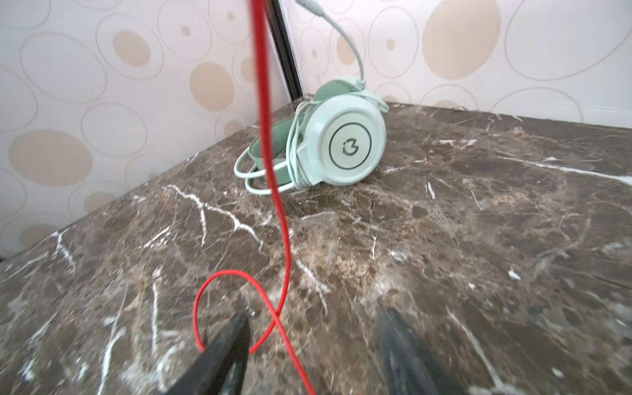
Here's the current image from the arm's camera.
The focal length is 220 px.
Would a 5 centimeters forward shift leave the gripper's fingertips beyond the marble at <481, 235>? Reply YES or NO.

NO

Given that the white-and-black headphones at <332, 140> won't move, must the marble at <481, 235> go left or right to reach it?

Left

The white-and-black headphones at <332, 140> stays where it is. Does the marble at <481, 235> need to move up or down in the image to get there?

Up

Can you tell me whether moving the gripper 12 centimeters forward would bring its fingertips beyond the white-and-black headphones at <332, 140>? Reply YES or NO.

NO

